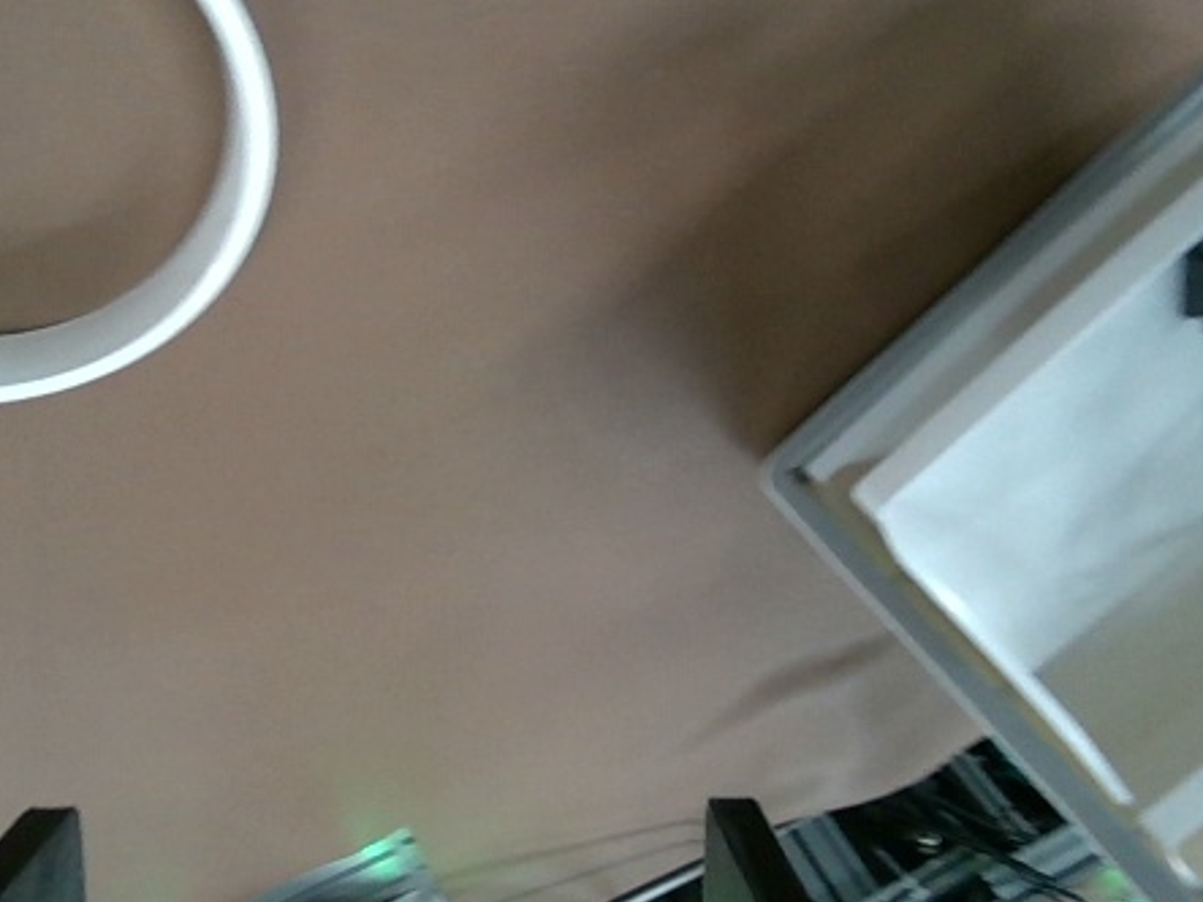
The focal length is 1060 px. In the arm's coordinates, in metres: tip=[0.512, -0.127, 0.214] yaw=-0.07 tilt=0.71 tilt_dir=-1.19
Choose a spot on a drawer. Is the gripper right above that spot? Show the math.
Drawer: at (1006, 555)
Where the gripper would land: (174, 197)
Offset right in the picture: about 0.284 m
Offset up in the picture: about -0.165 m
Picture right, in the arm's axes = (cos(yaw), sin(yaw)) = (cos(-0.07), sin(-0.07)) = (0.998, -0.070)
Picture up, in the arm's axes = (-sin(yaw), cos(yaw)) = (0.070, 0.998)
Move = offset right * picture right + offset up * picture up = 0.284 * (0.998, -0.070) + (-0.165) * (0.070, 0.998) = (0.272, -0.185) m
Goal = tip + move = (0.512, -0.127) + (0.272, -0.185) = (0.784, -0.312) m
Distance to move = sqrt(0.272^2 + (-0.185)^2) = 0.329 m
Lined up (within 0.02 m)? 0.329 >= 0.02, so no
